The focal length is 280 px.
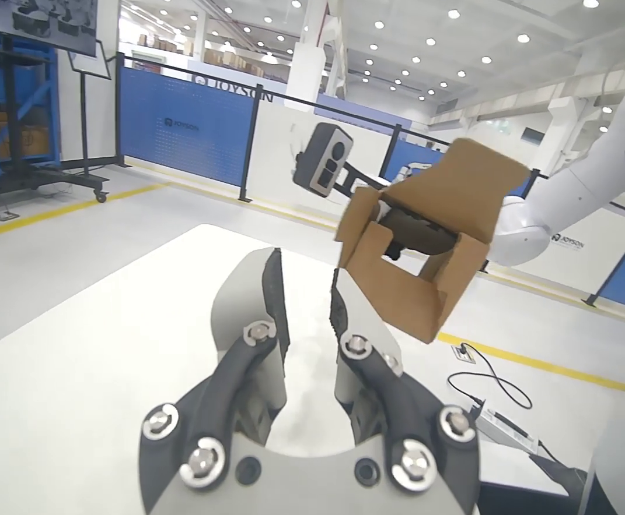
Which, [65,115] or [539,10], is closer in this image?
[65,115]

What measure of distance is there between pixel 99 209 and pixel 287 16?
4472 mm

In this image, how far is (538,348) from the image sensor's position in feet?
6.363

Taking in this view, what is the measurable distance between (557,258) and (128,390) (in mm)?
3967

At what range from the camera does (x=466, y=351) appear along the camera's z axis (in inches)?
66.03

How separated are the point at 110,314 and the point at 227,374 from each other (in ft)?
1.387

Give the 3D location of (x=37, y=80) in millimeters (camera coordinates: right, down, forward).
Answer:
(-1971, -1286, 1872)

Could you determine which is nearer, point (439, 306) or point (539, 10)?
point (439, 306)

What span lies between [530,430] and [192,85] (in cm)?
381.0

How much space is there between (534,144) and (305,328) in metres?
6.230

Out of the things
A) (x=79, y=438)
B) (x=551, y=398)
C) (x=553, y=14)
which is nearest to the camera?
(x=79, y=438)

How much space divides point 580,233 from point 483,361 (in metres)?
2.333

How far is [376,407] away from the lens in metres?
0.072

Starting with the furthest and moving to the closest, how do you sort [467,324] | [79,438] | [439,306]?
[467,324] > [79,438] > [439,306]

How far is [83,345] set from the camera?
33.2cm

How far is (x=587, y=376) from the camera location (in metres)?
1.750

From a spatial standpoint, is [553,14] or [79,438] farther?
[553,14]

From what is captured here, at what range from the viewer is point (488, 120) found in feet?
17.696

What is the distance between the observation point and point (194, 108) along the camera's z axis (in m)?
2.958

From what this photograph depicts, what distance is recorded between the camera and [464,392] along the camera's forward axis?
1.321 metres

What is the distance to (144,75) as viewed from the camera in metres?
2.893

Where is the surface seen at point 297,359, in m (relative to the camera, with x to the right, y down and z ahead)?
(-0.024, 0.159, 0.424)

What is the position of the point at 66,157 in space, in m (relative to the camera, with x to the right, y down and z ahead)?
(-2.323, -0.954, 2.550)
